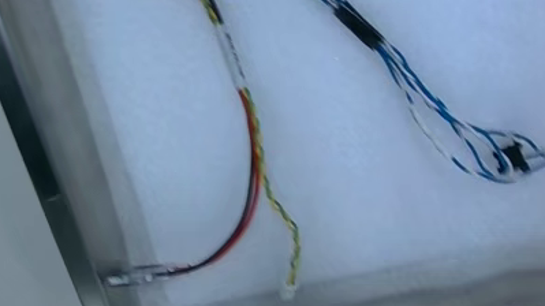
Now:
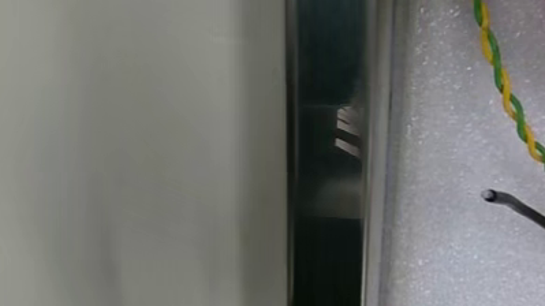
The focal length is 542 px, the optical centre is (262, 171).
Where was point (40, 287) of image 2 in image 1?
out of view
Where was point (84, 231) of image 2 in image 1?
out of view
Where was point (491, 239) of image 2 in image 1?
out of view
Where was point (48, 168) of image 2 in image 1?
out of view
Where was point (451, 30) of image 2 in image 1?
out of view
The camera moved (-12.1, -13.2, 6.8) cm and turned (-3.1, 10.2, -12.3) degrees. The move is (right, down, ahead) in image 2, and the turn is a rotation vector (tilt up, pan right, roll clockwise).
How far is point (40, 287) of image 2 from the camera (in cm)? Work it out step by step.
Match in image 1: out of view, so can't triangulate
Estimated depth ≈ 11.9 cm
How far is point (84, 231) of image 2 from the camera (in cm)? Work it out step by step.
Match in image 1: out of view, so can't triangulate
Estimated depth ≈ 11.4 cm
